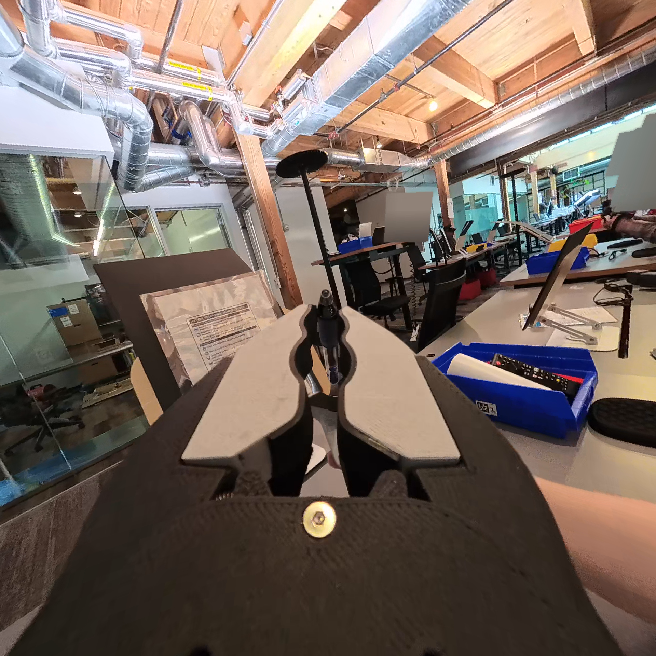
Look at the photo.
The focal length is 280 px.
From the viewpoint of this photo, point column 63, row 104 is 1.99 metres away.
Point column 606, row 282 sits 1.43 metres from the camera.
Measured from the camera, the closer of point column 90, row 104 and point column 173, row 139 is point column 90, row 104.
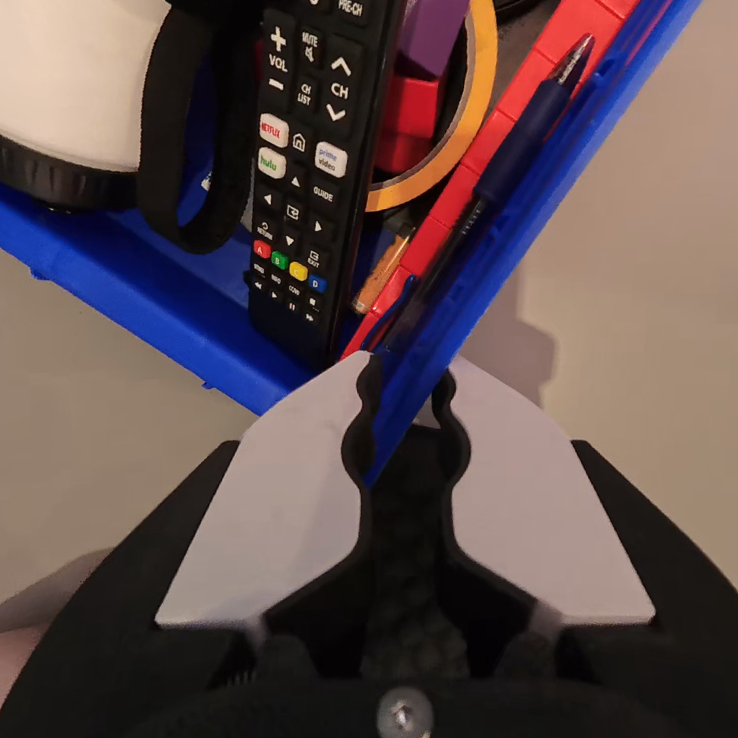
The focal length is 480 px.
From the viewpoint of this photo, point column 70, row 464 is 0.26 metres away.
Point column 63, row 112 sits 0.16 metres from the camera.
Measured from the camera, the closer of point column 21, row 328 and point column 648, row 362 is point column 648, row 362.
